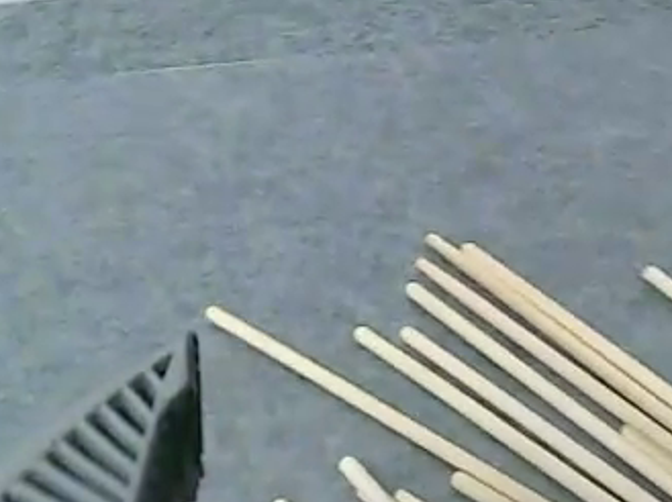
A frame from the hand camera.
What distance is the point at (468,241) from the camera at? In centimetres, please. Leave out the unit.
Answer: 34.9
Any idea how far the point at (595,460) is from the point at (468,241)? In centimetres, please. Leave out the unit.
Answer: 9.7
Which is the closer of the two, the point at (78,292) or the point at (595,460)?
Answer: point at (595,460)
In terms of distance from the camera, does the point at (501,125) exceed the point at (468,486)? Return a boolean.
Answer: True
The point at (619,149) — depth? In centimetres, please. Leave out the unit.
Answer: 37.9
